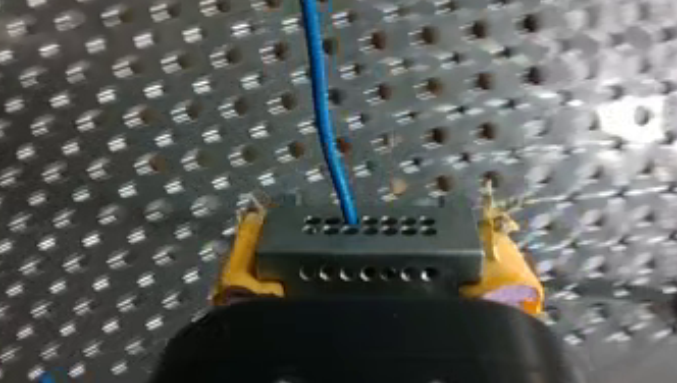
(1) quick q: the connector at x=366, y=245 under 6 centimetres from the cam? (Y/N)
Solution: N
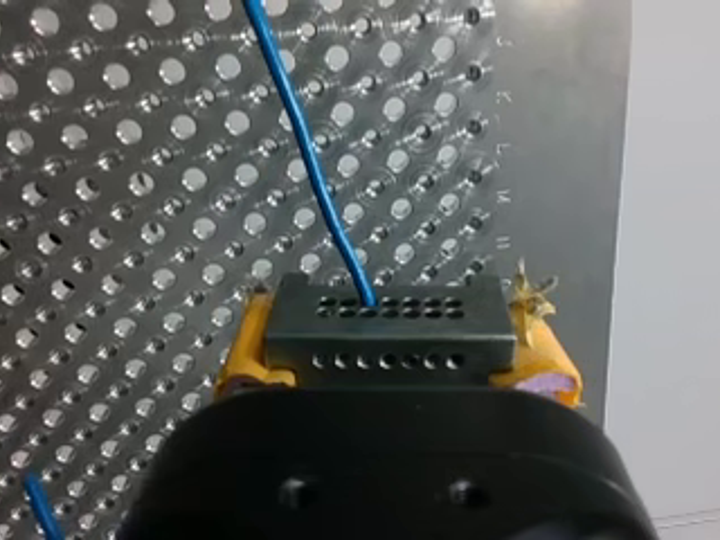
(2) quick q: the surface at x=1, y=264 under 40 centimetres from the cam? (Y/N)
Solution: Y
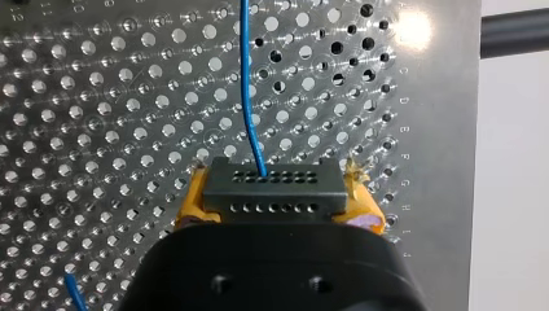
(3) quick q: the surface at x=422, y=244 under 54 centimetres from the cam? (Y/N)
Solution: Y
